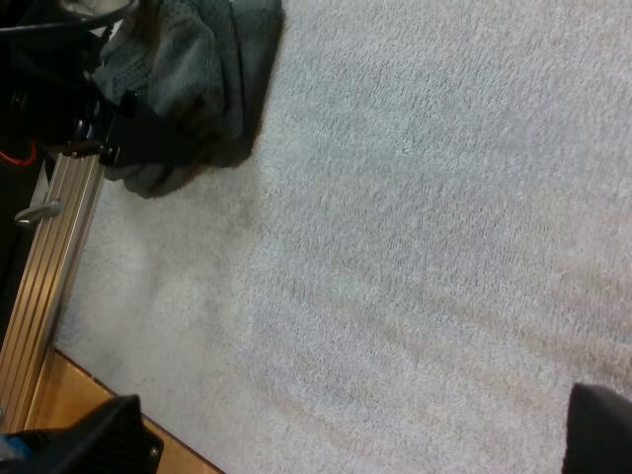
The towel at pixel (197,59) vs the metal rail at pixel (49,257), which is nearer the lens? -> The towel
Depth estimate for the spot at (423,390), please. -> 36.8 cm
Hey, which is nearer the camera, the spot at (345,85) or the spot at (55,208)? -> The spot at (345,85)
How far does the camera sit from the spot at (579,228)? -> 32.8 cm
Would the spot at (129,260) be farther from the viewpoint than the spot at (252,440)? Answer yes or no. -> Yes
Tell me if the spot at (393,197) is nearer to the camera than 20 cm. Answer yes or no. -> No
